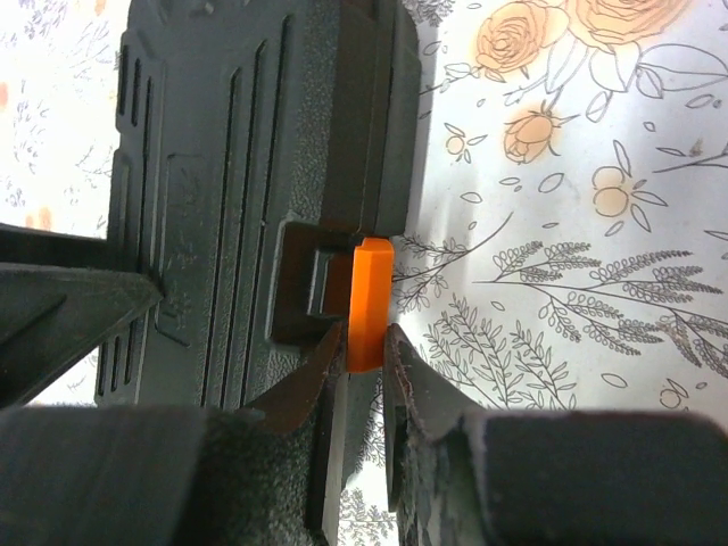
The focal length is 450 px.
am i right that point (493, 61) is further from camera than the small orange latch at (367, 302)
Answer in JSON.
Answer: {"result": true}
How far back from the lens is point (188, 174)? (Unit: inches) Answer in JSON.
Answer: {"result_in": 7.1}
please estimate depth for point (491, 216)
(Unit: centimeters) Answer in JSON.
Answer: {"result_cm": 17.5}
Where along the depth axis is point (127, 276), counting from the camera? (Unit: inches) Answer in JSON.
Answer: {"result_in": 7.3}
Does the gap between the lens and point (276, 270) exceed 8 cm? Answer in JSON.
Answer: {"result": true}
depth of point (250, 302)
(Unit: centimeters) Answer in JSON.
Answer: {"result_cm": 15.9}
